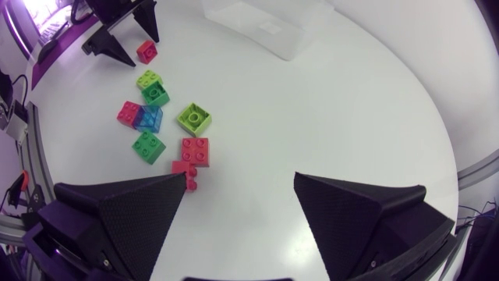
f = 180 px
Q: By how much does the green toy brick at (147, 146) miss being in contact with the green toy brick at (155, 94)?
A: about 1.5 inches
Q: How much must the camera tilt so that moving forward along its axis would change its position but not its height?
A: about 68 degrees
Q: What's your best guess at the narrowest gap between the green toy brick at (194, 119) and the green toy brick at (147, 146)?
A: about 1.3 inches
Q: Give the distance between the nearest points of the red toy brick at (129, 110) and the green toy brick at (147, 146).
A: about 0.9 inches
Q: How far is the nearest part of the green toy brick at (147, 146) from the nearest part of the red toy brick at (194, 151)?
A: about 1.0 inches
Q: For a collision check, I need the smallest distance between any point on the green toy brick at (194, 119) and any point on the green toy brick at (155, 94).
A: about 1.5 inches
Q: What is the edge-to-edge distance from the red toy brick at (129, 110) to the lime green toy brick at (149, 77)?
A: about 1.0 inches
